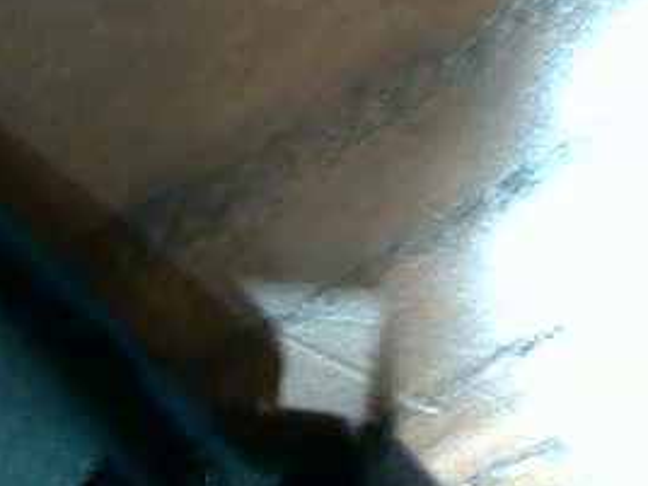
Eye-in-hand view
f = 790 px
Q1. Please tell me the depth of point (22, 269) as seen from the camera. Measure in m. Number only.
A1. 0.079

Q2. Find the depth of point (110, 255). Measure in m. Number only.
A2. 0.079

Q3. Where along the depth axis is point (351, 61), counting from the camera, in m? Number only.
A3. 0.066

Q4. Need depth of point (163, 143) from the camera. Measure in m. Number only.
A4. 0.071

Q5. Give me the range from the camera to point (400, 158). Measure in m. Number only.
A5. 0.072

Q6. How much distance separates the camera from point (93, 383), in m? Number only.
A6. 0.087

